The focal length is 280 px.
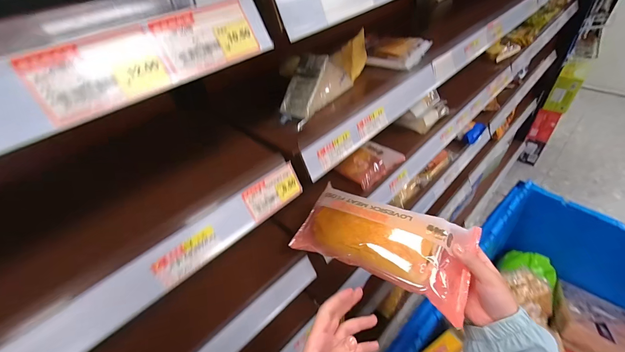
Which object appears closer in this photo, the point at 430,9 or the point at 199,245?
the point at 199,245

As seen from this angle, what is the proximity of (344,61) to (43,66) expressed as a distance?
1.267 feet

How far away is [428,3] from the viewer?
84.3 centimetres

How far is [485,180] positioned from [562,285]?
97.3cm

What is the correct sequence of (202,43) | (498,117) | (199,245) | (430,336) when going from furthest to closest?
(498,117) → (430,336) → (199,245) → (202,43)

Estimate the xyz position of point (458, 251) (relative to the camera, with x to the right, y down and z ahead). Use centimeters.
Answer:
(17.5, 9.1, 33.4)

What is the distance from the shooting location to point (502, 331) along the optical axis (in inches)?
12.10

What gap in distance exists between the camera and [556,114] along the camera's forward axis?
170.2 cm

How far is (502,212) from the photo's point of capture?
25.12 inches

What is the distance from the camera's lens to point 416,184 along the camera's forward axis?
0.837m

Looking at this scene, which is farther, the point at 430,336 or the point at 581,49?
the point at 581,49

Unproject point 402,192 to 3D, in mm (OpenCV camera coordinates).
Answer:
(252, 46, 781)

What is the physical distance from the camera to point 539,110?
5.699 feet

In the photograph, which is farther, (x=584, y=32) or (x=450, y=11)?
(x=584, y=32)

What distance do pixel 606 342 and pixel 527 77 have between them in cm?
120.0

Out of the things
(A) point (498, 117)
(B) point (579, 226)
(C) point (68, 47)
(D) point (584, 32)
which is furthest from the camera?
(D) point (584, 32)

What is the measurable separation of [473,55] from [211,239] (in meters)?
0.611

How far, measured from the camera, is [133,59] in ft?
0.578

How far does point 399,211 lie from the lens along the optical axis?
1.204 ft

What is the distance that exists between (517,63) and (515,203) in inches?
22.65

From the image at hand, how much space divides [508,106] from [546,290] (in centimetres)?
93.5

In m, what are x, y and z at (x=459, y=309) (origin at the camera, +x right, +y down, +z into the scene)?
(0.164, 0.149, 0.312)

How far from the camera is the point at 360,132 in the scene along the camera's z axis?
0.402 meters
